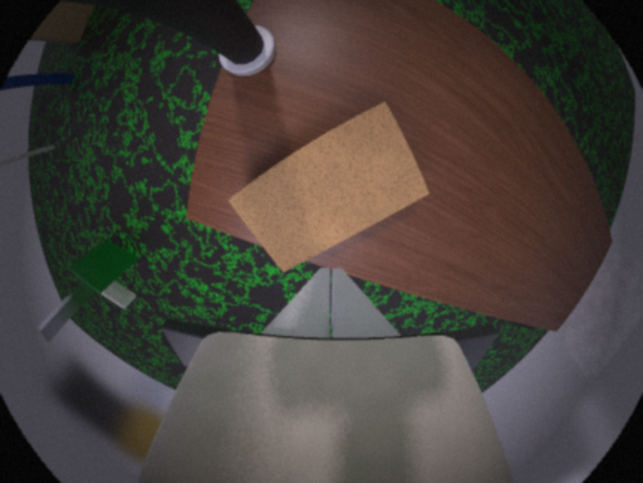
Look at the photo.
Report the depth value at the box at pixel (332, 189). (Unit: centimeters)
27.6

Where along the depth axis is the spot at pixel (402, 272), counting from the camera? (Unit: centimeters)
42.3

What's the camera's distance to the spot at pixel (446, 260)? (Unit: centimeters)
41.1

Estimate depth: the spot at pixel (367, 306). (Unit: centimeters)
8.3

From where this photo was taken, how far away is the spot at pixel (157, 74)? (Unit: centimeters)
89.8

What distance is there between the box at pixel (332, 189) and the spot at pixel (475, 195)? (Unit: centimeters)
29.2

Can you tell how far the spot at pixel (520, 165) is from the camera? (Unit: centimeters)
31.0

